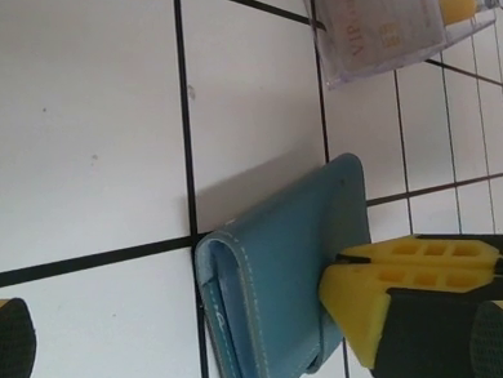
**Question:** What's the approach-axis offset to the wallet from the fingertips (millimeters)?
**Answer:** 73 millimetres.

